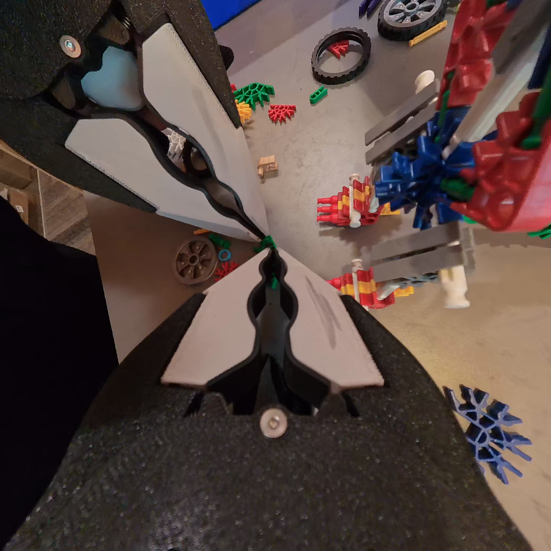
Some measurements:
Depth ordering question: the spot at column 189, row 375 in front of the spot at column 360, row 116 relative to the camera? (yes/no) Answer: Yes.
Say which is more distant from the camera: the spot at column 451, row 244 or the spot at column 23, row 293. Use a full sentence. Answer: Given the spot at column 451, row 244 and the spot at column 23, row 293, the farther one from the lens is the spot at column 23, row 293.
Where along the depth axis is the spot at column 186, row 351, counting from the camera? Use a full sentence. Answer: The camera is separated from the spot at column 186, row 351 by 7.2 cm.
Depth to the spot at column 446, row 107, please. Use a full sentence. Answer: Along the camera's viewing axis, the spot at column 446, row 107 is 6.7 cm out.
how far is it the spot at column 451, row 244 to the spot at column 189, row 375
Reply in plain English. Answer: Straight-line distance, the spot at column 451, row 244 to the spot at column 189, row 375: 8.5 cm.
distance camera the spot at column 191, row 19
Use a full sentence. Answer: The distance from the camera to the spot at column 191, row 19 is 8.6 cm.
